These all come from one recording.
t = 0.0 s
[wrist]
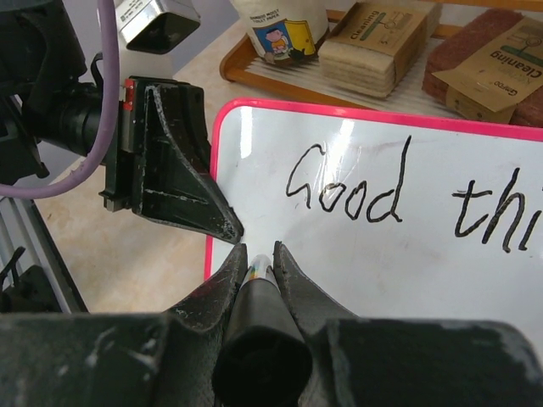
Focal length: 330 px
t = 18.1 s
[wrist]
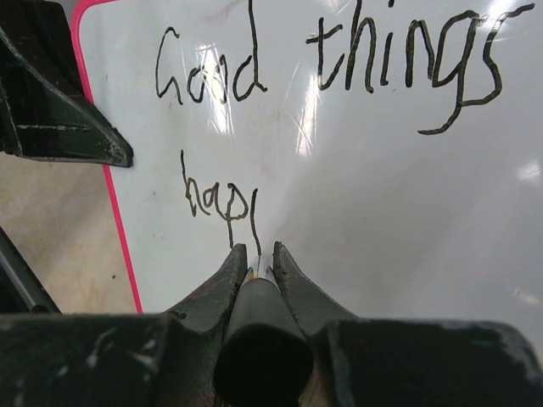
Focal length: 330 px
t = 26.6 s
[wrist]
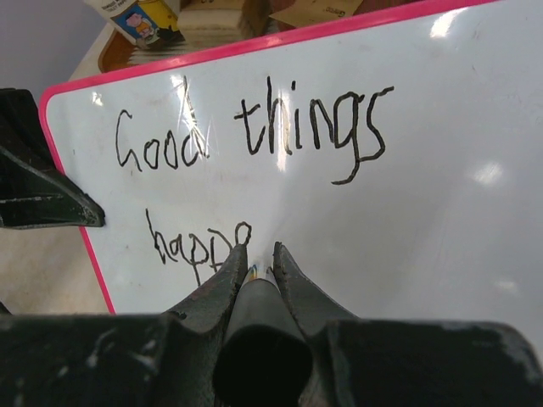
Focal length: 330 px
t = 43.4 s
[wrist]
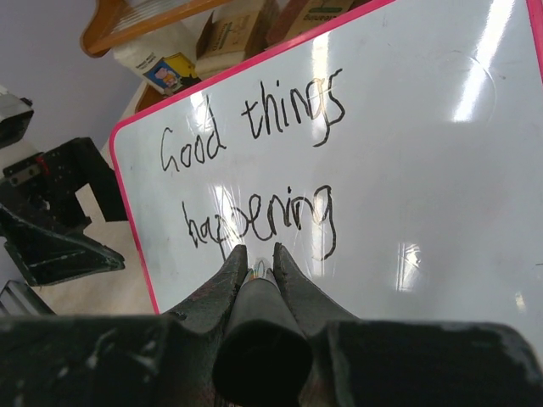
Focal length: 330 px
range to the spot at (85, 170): 37.1 centimeters
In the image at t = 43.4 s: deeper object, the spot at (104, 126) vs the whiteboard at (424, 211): the spot at (104, 126)
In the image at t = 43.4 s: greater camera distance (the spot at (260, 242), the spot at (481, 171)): the spot at (260, 242)
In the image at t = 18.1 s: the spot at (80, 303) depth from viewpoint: 38.3 centimeters
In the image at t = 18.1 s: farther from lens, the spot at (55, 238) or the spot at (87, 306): the spot at (55, 238)
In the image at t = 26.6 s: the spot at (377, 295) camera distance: 19.3 centimeters
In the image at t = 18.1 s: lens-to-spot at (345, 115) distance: 15.5 centimeters
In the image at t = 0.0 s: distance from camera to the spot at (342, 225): 20.7 centimeters
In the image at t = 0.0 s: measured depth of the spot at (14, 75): 23.0 centimeters
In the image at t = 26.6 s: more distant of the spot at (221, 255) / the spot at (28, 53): the spot at (28, 53)
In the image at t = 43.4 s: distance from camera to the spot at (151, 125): 29.3 centimeters
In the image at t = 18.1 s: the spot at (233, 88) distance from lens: 17.7 centimeters
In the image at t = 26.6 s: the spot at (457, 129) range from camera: 14.7 centimeters
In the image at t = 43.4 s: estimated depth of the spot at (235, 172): 26.6 centimeters
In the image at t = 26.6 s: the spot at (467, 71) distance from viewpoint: 13.8 centimeters
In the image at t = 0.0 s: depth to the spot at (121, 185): 24.4 centimeters
